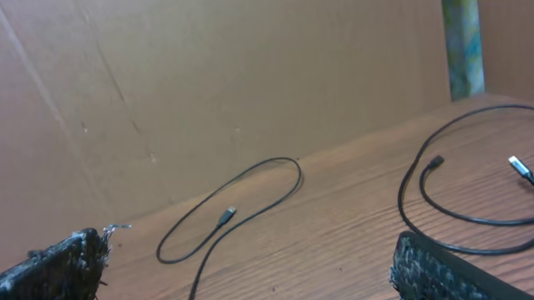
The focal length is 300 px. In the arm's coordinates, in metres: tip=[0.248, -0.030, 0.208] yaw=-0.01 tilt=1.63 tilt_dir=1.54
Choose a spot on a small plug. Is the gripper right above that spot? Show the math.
Small plug: at (522, 169)
Where the gripper would land: below the image
Offset right in the image ≈ 0.277 m
Offset up in the image ≈ 0.245 m
Image right, in the arm's axes = (cos(yaw), sin(yaw)) = (cos(-0.01), sin(-0.01)) = (1.000, -0.010)
Image up, in the arm's axes = (-sin(yaw), cos(yaw)) = (0.010, 1.000)
Move = offset right * image right + offset up * image up = 0.277 * (1.000, -0.010) + 0.245 * (0.010, 1.000) = (0.279, 0.242) m
Goal = tip + move = (0.248, -0.030) + (0.279, 0.242) = (0.527, 0.212) m
Distance to move = sqrt(0.279^2 + 0.242^2) = 0.369 m
Lined up (within 0.02 m)? 0.369 >= 0.02, so no
